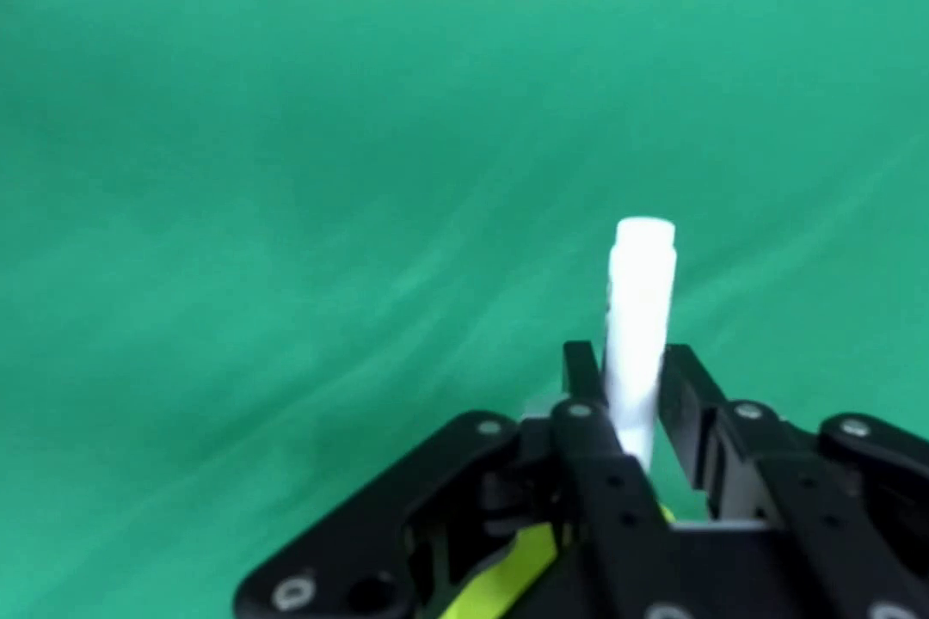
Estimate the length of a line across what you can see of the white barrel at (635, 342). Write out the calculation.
True size ≈ 1.4 cm
Opposite edges: (607, 340), (665, 346)
Apparent size = √((665 − 607)² + (346 − 340)²) = 58 px
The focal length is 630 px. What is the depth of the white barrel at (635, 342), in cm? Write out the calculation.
Depth = focal length × true size ÷ apparent size = 630 × 1.4 ÷ 58 = 15.2 cm
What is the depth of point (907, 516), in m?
0.111
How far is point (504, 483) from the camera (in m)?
0.117
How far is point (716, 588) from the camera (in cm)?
8.4
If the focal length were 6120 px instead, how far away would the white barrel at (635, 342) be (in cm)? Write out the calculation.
Depth = focal length × true size ÷ apparent size = 6120 × 1.4 ÷ 58 = 147.7 cm
